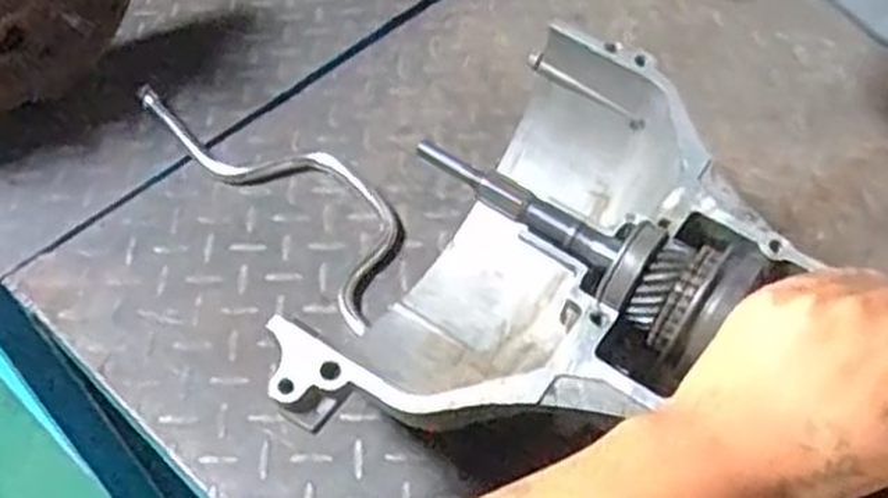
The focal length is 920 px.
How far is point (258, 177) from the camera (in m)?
0.68
